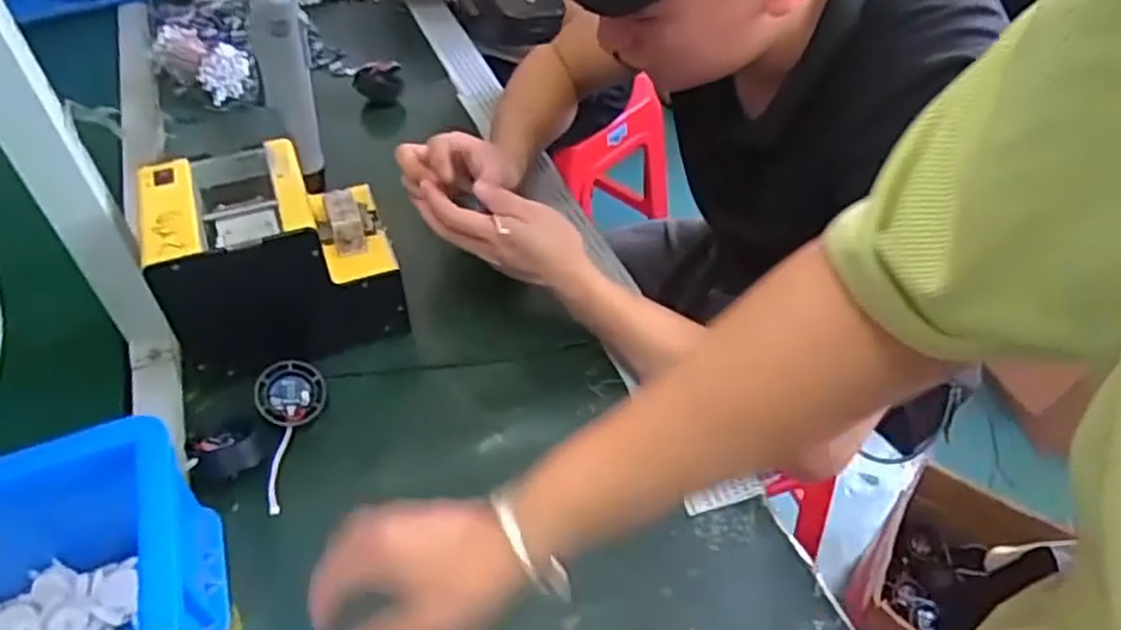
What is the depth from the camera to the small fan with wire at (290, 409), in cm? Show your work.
Edges: (262, 371), (279, 514)
Real span across the line of sight ~ 11.4 cm
Apparent span = sqrt((279 - 262)**2 + (514 - 371)**2) = 144 px
Focal length ~ 770 px
Depth = focal length * real span / apparent span = 770 * 11.4 / 144 = 61.0 cm
